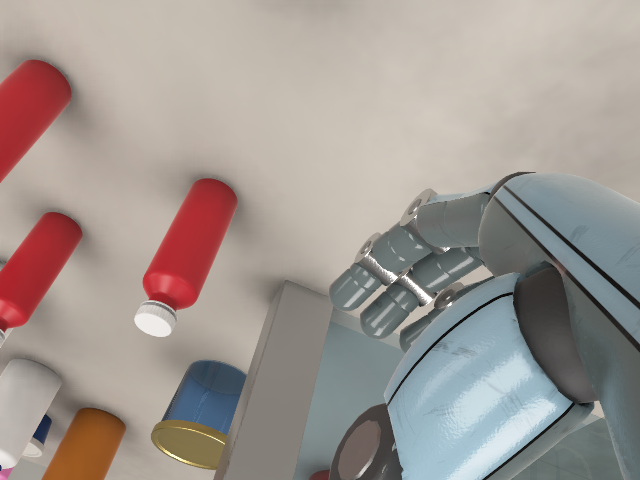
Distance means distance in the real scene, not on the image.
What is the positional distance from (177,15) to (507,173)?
0.785 ft

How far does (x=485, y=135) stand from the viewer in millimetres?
384

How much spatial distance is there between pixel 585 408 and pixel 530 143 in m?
0.308

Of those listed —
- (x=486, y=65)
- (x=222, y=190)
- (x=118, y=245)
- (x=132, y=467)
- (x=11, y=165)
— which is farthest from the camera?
(x=132, y=467)

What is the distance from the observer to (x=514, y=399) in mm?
100

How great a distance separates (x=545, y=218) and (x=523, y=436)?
0.042 m

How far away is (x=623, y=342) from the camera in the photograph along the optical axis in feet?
0.257

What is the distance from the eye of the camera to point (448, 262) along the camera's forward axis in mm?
227

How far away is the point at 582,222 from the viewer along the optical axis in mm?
106

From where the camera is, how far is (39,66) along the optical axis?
1.328ft

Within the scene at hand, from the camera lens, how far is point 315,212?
0.467 m

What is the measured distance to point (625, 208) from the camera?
107 millimetres

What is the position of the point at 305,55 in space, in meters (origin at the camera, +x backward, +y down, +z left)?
(-0.368, -0.115, 0.009)

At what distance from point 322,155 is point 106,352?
1.421ft

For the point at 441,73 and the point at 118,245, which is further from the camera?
the point at 118,245

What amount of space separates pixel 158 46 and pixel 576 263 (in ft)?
1.142

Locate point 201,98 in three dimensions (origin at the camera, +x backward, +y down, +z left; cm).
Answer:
(-40.8, -9.8, 8.2)

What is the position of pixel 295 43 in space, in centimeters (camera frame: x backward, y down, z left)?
(-36.4, -12.1, 1.5)

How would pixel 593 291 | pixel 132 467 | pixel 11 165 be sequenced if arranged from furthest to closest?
pixel 132 467
pixel 11 165
pixel 593 291

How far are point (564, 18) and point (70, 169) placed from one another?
38.4 cm

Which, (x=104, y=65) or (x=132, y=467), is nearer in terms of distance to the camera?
(x=104, y=65)

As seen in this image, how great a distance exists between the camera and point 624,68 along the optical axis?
13.15 inches
